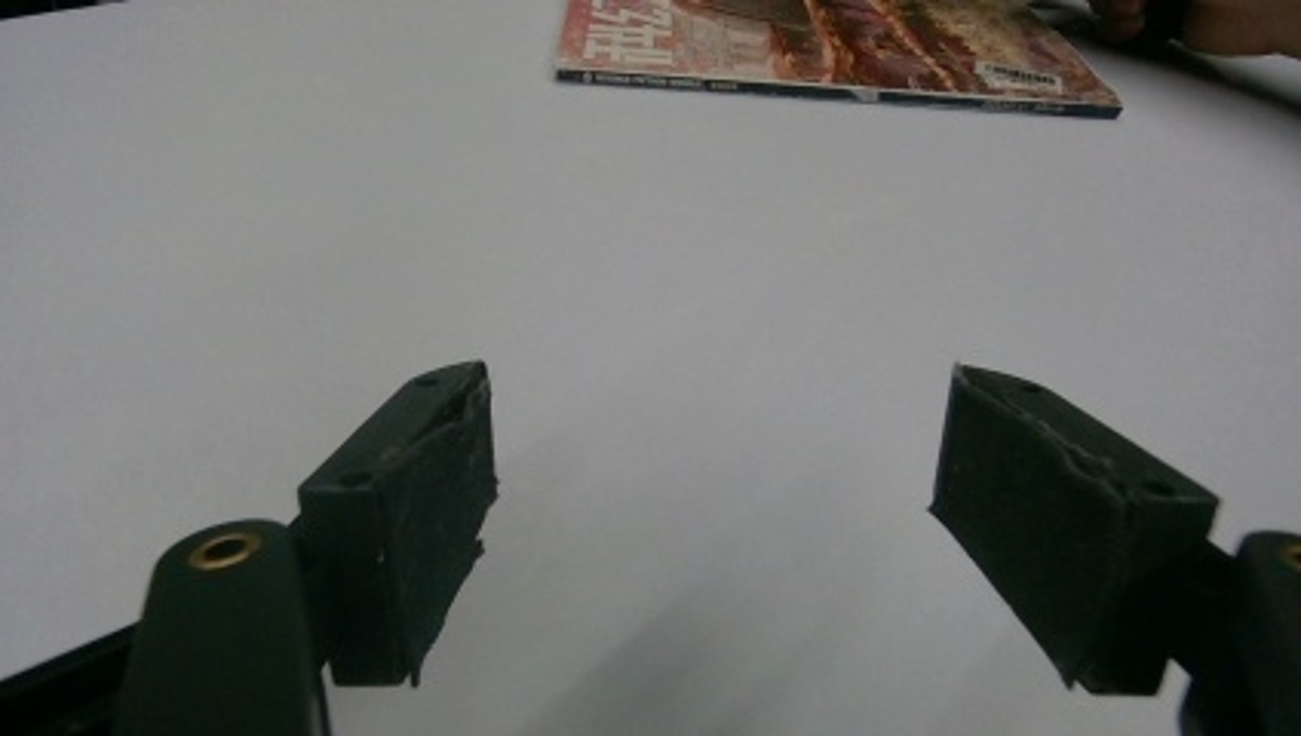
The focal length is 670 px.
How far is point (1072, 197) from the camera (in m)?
0.26
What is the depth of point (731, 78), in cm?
29.7
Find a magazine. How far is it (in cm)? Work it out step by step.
Location: (830, 53)
Edges: (564, 26), (1084, 61)
Span in pixels = √((1084 - 564)² + (61 - 26)²) = 521 px
Physical span ≈ 26.5 cm
Distance from the camera = focal length × physical span / span in pixels = 670 × 26.5 / 521 = 34.1 cm
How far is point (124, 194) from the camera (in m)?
0.22
